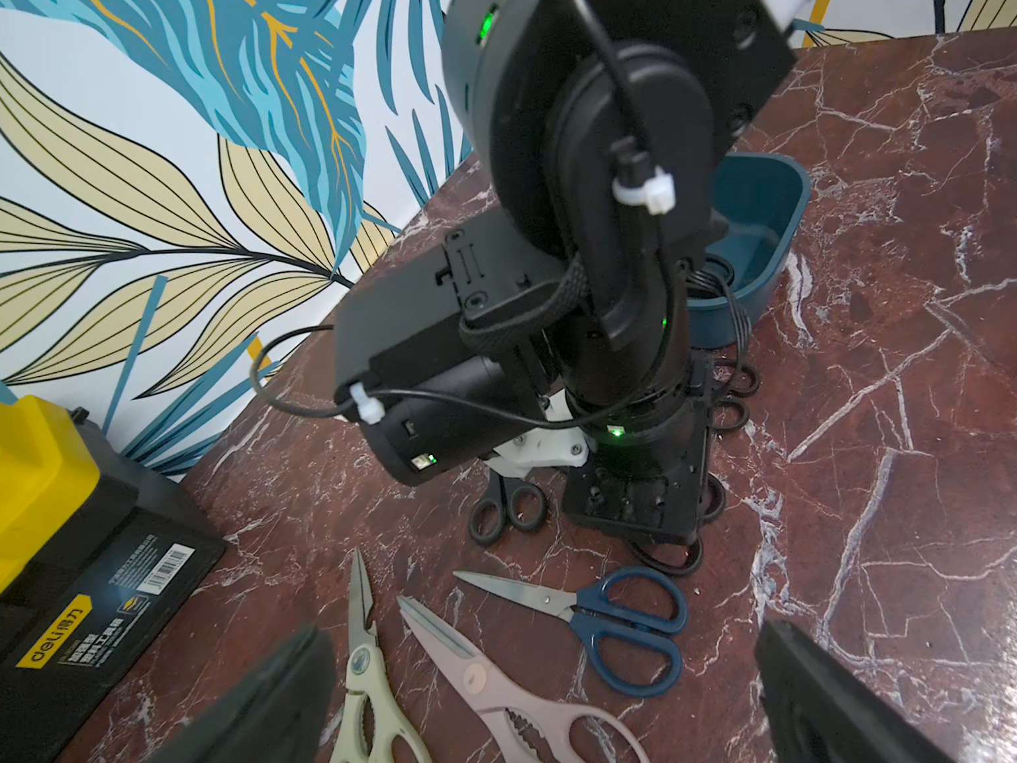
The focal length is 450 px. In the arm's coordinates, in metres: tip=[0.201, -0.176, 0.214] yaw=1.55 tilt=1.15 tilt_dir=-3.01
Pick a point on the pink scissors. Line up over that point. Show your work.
Pink scissors: at (493, 695)
Going straight down, the gripper lands at: (661, 710)
Gap right in the picture: about -0.102 m
Gap up in the picture: about 0.009 m
Picture right, in the arm's axes = (cos(yaw), sin(yaw)) = (cos(1.55), sin(1.55)) = (0.021, 1.000)
Picture up, in the arm's axes = (-sin(yaw), cos(yaw)) = (-1.000, 0.021)
Move = gap right * picture right + gap up * picture up = -0.102 * (0.021, 1.000) + 0.009 * (-1.000, 0.021) = (-0.011, -0.102) m
Goal = tip + move = (0.201, -0.176) + (-0.011, -0.102) = (0.190, -0.278) m
Length of the move = sqrt((-0.011)^2 + (-0.102)^2) = 0.103 m
Lined up before moving (within 0.02 m)? 0.103 >= 0.02, so no
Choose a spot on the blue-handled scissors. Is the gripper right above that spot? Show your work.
Blue-handled scissors: at (599, 620)
Going straight down, the gripper lands at: (661, 710)
Gap right in the picture: about -0.031 m
Gap up in the picture: about 0.044 m
Picture right, in the arm's axes = (cos(yaw), sin(yaw)) = (cos(1.55), sin(1.55)) = (0.021, 1.000)
Picture up, in the arm's axes = (-sin(yaw), cos(yaw)) = (-1.000, 0.021)
Move = gap right * picture right + gap up * picture up = -0.031 * (0.021, 1.000) + 0.044 * (-1.000, 0.021) = (-0.045, -0.030) m
Goal = tip + move = (0.201, -0.176) + (-0.045, -0.030) = (0.156, -0.206) m
Length of the move = sqrt((-0.045)^2 + (-0.030)^2) = 0.054 m
Lined up (within 0.02 m)? 0.054 >= 0.02, so no
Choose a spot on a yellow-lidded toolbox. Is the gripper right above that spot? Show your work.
Yellow-lidded toolbox: at (61, 546)
Going straight down, the gripper lands at: (661, 710)
Gap right in the picture: about -0.399 m
Gap up in the picture: about 0.092 m
Picture right, in the arm's axes = (cos(yaw), sin(yaw)) = (cos(1.55), sin(1.55)) = (0.021, 1.000)
Picture up, in the arm's axes = (-sin(yaw), cos(yaw)) = (-1.000, 0.021)
Move = gap right * picture right + gap up * picture up = -0.399 * (0.021, 1.000) + 0.092 * (-1.000, 0.021) = (-0.100, -0.397) m
Goal = tip + move = (0.201, -0.176) + (-0.100, -0.397) = (0.101, -0.573) m
Length of the move = sqrt((-0.100)^2 + (-0.397)^2) = 0.409 m
Lined up (within 0.02 m)? 0.409 >= 0.02, so no
